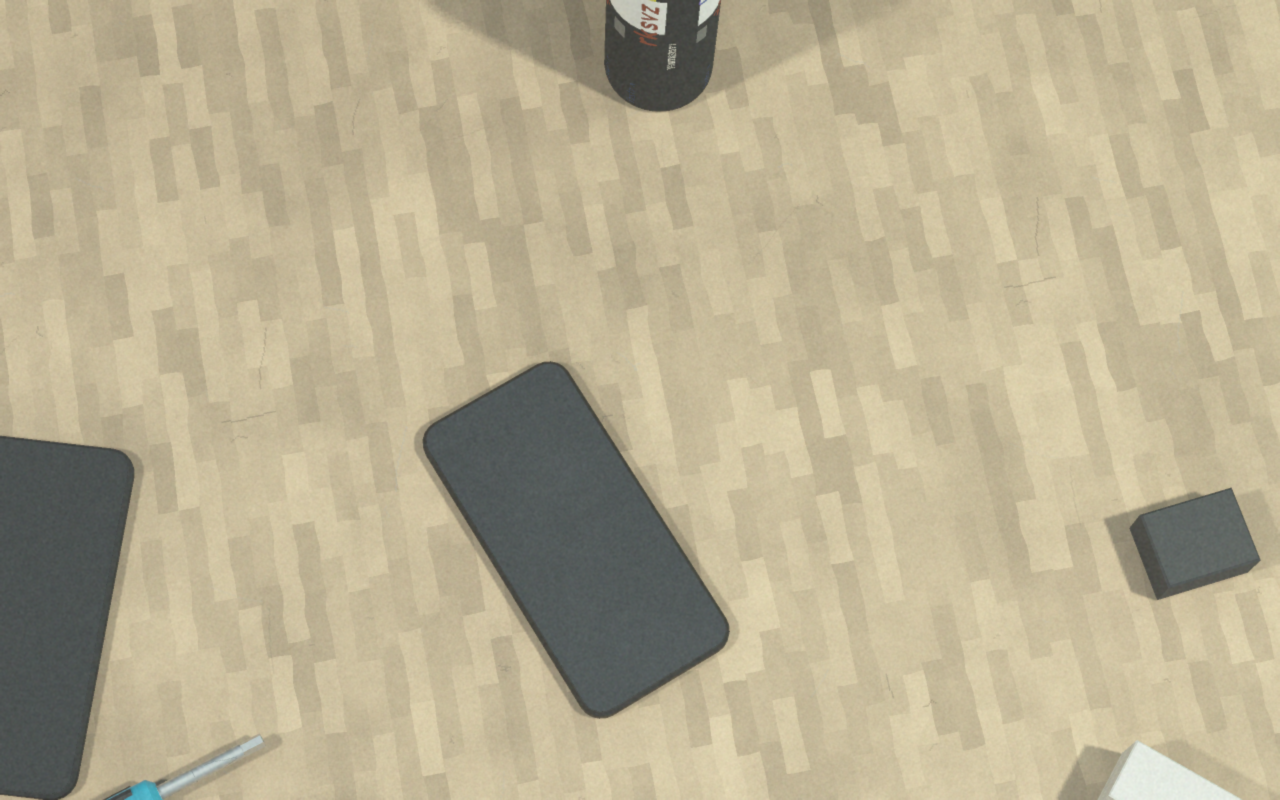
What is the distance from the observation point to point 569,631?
1093 mm

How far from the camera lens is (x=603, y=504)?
1.11 meters

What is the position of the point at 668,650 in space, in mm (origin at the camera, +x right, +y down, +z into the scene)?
(13, 112, 1092)

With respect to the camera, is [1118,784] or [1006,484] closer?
[1118,784]

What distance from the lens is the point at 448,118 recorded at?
46.50 inches

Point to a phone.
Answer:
(575,539)

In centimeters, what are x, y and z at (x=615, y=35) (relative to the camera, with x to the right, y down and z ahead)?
(-1.1, -16.9, 113.0)

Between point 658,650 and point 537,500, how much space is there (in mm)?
89

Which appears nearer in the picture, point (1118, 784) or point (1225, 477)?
point (1118, 784)

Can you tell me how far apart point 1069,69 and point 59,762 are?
0.58 meters

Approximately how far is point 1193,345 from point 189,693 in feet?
1.62

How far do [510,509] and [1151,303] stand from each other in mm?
321

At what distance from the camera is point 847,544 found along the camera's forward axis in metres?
1.12

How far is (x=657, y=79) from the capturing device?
114.8 centimetres

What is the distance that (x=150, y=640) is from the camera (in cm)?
109.5

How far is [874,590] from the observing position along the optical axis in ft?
3.65

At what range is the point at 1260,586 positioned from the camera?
1.12 meters
